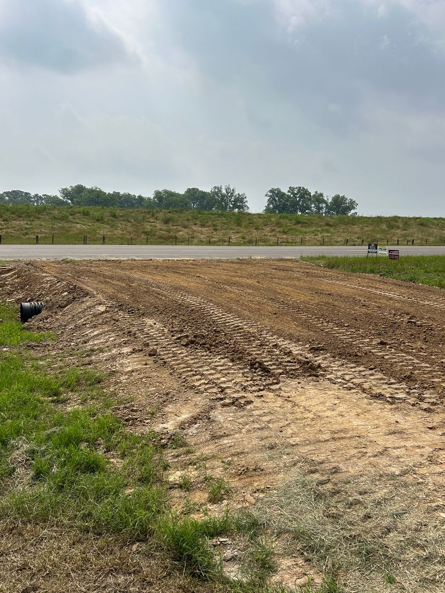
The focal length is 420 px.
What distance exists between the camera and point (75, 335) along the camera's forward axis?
846 centimetres

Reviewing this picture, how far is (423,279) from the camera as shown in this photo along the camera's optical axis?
1521 centimetres

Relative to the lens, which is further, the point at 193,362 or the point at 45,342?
the point at 45,342

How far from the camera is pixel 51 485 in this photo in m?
3.62

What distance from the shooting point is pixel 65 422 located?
15.4ft

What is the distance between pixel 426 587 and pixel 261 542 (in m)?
1.05

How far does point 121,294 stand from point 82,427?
22.8 ft

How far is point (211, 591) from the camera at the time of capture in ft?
8.67

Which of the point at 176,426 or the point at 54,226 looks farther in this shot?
the point at 54,226

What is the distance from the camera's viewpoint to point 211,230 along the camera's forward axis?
160 feet

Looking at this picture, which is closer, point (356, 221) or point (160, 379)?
point (160, 379)

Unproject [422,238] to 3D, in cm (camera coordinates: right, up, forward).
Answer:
(2400, 697, 5010)

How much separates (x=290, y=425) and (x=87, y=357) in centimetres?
396

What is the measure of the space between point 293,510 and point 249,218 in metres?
52.6

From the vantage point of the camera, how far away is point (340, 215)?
61011 millimetres

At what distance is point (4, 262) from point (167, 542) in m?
18.5

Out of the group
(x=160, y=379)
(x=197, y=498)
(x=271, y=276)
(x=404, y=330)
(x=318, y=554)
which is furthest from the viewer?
(x=271, y=276)

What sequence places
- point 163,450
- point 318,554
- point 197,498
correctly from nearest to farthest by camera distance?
point 318,554, point 197,498, point 163,450

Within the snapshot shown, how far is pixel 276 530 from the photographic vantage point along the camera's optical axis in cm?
307

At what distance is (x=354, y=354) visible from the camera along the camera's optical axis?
6.77 m

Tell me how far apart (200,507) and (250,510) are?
398 mm

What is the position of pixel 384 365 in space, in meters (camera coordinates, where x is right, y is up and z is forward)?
(2.42, -1.04, 6.26)

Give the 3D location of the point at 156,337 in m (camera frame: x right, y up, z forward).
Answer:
(-1.19, -0.75, 7.61)
